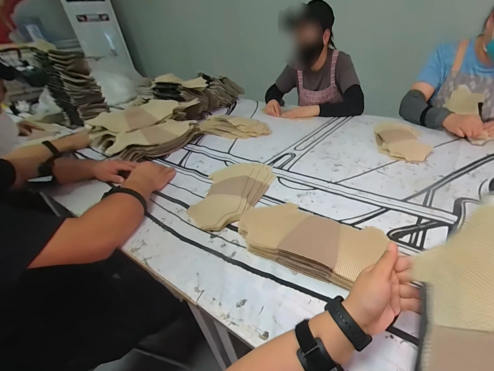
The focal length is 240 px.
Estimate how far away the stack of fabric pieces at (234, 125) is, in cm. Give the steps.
Opposite edges: (198, 123), (271, 132)
True size: about 34.0 cm
Apparent size = sqrt((271 - 198)^2 + (132 - 123)^2) = 74 px
Distance = focal length * true size / apparent size = 240 * 34.0 / 74 = 110.3 cm
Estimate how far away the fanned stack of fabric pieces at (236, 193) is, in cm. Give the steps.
Opposite edges: (198, 227), (265, 164)
True size: about 27.4 cm
Apparent size = sqrt((265 - 198)^2 + (227 - 164)^2) = 92 px
Distance = focal length * true size / apparent size = 240 * 27.4 / 92 = 71.5 cm
